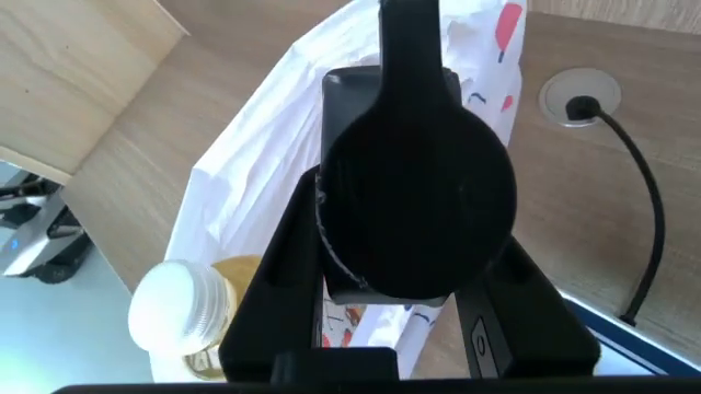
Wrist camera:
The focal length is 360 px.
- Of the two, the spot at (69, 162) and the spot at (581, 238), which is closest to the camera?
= spot at (581, 238)
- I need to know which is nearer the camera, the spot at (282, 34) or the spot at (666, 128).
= spot at (666, 128)
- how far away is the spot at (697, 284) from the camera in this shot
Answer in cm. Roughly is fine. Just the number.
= 21
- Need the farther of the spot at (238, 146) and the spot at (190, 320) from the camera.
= spot at (238, 146)
